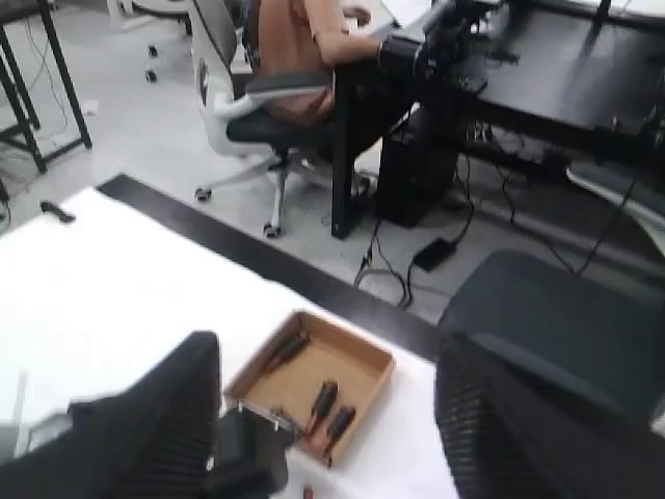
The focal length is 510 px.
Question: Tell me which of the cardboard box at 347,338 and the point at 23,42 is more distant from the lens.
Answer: point at 23,42

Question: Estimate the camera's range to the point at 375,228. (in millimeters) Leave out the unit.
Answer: 1949

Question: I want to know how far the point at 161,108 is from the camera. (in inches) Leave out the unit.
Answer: 103.7

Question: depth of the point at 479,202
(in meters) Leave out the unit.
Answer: 2.074

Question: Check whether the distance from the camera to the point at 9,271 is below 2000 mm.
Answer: yes

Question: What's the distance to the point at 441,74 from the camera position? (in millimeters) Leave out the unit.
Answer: 1330

